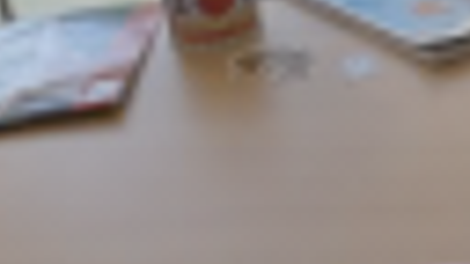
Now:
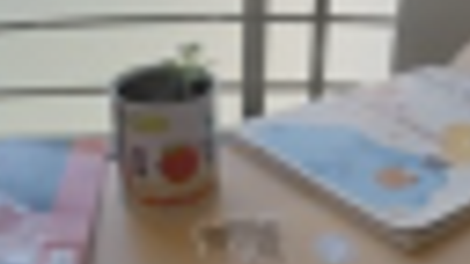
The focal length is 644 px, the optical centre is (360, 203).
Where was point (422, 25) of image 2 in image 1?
out of view
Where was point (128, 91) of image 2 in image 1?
out of view
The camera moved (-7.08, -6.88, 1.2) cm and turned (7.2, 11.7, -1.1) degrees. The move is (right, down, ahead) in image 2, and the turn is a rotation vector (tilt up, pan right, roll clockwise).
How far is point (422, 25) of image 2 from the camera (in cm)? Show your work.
In image 1: out of view, so can't triangulate
Depth by eye ≈ 131.5 cm
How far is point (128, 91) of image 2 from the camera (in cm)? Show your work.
In image 1: out of view, so can't triangulate
Depth by eye ≈ 41.0 cm
